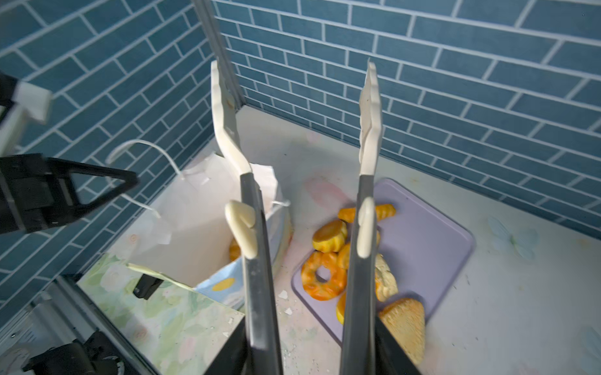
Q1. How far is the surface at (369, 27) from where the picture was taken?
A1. 45.2 centimetres

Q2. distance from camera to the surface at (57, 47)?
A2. 44.7 centimetres

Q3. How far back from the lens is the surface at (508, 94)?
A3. 39.9 centimetres

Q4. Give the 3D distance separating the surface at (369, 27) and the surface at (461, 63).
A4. 18.6 centimetres

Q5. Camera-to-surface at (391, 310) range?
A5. 41.3 centimetres

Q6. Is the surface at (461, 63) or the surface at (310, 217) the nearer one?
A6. The surface at (461, 63)

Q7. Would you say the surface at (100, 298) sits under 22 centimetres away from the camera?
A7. Nope

